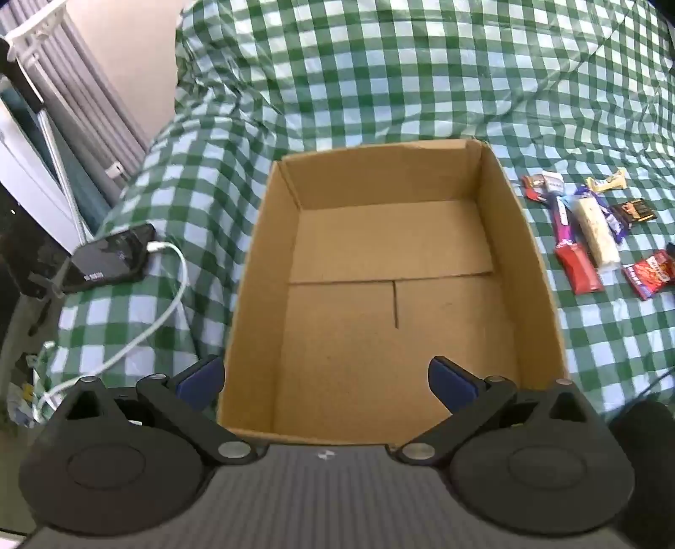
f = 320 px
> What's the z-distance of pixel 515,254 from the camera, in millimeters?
around 273 mm
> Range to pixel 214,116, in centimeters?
around 48.0 cm
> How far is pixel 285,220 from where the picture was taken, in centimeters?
around 40.4 cm
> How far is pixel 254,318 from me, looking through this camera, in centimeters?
around 29.9 cm
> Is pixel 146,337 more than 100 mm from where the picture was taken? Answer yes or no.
yes
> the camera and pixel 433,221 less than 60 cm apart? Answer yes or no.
yes
